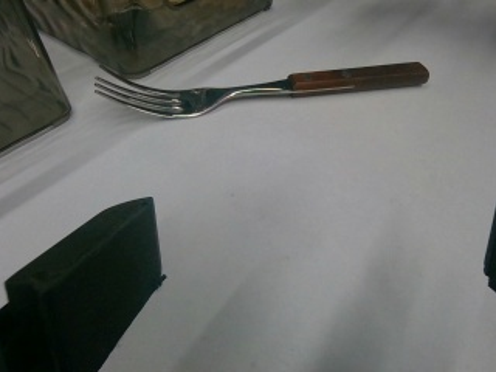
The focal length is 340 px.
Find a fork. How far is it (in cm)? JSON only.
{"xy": [166, 104], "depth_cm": 18.4}
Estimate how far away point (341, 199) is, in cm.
15.9
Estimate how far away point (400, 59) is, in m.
0.25
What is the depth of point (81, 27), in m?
0.19
